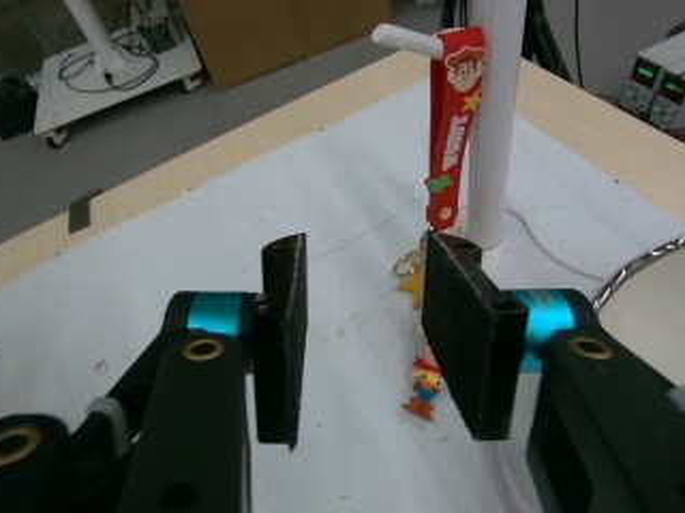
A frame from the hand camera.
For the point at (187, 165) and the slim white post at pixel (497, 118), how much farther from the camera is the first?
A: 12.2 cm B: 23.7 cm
B
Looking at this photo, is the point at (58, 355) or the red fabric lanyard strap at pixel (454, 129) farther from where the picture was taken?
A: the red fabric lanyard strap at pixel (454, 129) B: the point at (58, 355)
B
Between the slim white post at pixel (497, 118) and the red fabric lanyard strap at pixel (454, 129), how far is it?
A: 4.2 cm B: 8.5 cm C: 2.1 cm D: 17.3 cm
C
